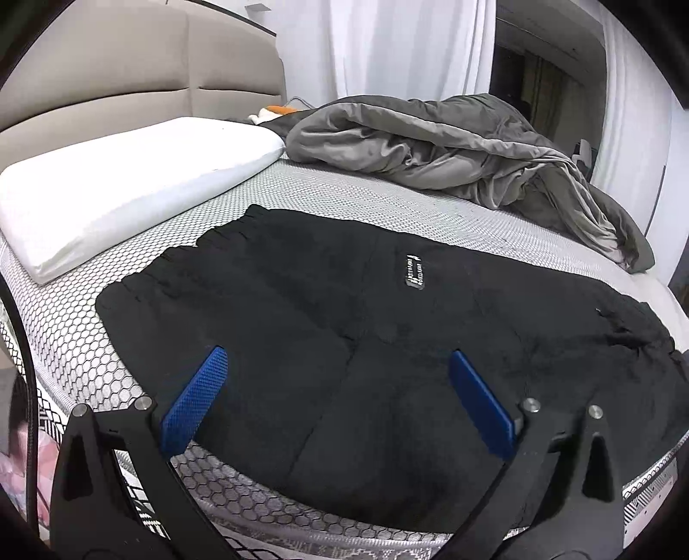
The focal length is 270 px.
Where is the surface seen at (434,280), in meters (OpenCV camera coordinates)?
(0.117, 0.007, 0.316)

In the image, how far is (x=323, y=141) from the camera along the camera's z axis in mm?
711

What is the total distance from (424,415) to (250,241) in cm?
27.3

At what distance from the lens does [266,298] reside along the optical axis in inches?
9.58

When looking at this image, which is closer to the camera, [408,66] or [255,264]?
[255,264]

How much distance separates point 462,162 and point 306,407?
0.749m

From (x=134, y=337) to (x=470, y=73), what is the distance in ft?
8.676

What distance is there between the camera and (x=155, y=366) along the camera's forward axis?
0.152 metres

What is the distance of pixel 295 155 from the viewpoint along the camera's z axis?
77.3cm

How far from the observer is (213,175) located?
0.464 m

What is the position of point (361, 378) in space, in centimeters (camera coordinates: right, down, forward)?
(1.7, 7.6, 18.8)

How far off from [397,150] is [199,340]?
2.282 ft

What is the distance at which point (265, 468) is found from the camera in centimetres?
11.9

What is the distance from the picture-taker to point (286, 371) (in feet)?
0.597

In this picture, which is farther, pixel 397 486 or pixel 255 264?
pixel 255 264

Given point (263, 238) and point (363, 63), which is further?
point (363, 63)

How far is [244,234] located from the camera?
1.099ft

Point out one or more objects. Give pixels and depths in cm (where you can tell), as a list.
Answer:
- crumpled grey duvet (452,151): 66.9 cm
- beige headboard (129,73)
- white pillow (121,181)
